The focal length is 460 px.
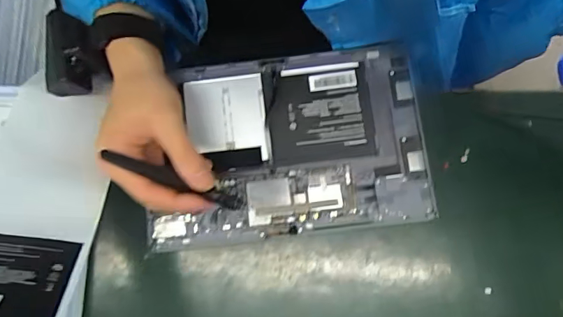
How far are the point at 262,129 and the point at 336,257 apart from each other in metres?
0.14

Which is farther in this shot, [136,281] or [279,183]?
[136,281]

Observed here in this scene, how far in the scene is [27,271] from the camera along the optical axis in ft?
0.90

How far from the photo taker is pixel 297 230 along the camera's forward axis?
40.6 cm

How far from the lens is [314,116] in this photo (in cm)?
42.7

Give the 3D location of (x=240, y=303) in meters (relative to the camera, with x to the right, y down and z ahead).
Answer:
(-0.038, 0.135, 0.428)

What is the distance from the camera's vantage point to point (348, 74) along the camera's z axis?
432mm

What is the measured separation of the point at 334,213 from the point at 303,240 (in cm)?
4.7

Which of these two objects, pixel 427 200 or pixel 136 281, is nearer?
pixel 427 200

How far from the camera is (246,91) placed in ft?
1.42

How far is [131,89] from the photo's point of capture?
1.179 ft

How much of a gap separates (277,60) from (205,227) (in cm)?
17.1

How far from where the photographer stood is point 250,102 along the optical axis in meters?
0.43

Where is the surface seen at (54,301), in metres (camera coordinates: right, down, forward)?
(-0.130, 0.082, 0.263)

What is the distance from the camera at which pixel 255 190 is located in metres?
0.42

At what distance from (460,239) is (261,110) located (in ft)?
0.73

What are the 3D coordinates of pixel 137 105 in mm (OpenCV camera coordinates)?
(-111, -41, 354)

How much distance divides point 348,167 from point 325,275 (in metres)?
0.10

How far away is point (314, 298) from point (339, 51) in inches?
9.15

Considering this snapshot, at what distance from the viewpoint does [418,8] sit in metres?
0.35

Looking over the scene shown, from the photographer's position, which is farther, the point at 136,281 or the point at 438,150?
the point at 136,281
